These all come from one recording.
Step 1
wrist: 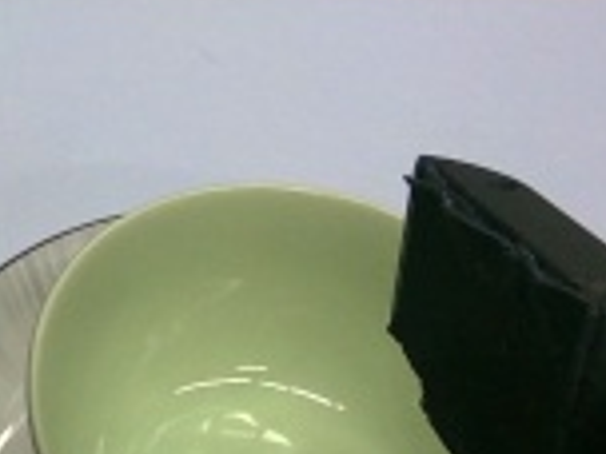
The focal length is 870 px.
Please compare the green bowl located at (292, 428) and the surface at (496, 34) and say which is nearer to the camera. The green bowl located at (292, 428) is in front.
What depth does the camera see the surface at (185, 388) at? It's about 0.235 m away.
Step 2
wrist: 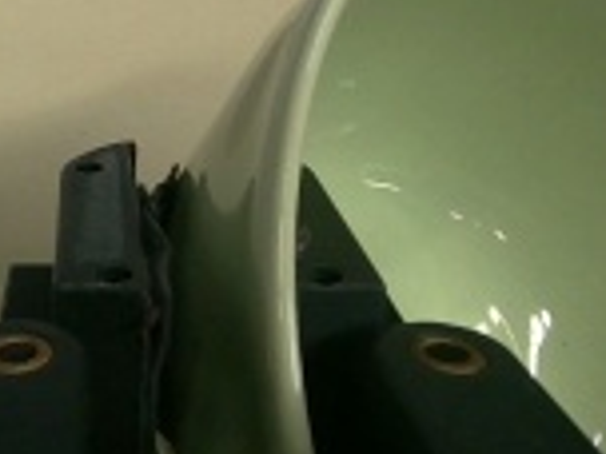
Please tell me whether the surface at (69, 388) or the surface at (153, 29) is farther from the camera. The surface at (153, 29), it's more distant.
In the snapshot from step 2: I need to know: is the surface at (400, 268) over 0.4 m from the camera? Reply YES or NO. NO
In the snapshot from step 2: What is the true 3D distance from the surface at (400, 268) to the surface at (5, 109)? I'd say 0.094 m.
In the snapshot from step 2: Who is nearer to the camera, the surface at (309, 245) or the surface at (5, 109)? the surface at (309, 245)
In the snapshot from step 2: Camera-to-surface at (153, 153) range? 0.207 m.
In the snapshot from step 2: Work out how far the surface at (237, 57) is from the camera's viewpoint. 0.236 m, roughly.
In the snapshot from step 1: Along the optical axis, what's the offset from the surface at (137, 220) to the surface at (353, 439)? Around 0.048 m deeper.
